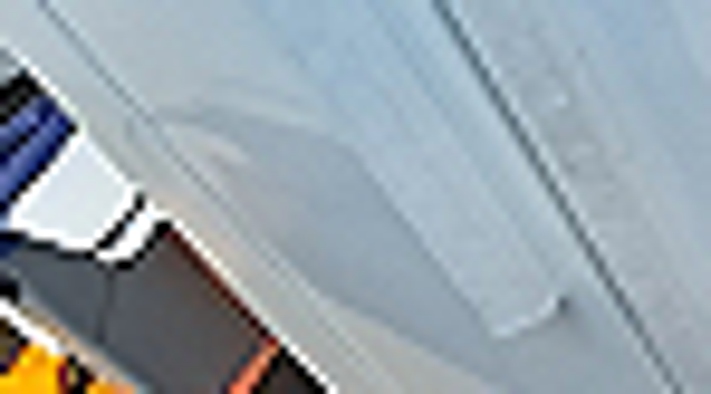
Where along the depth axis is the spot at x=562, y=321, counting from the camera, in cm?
39.1

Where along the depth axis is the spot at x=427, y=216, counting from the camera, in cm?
32.4

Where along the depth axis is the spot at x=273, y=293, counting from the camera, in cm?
64.0

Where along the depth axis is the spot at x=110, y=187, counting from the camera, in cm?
130.7

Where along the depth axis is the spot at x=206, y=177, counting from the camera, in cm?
52.4

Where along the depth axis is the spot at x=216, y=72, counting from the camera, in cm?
39.7

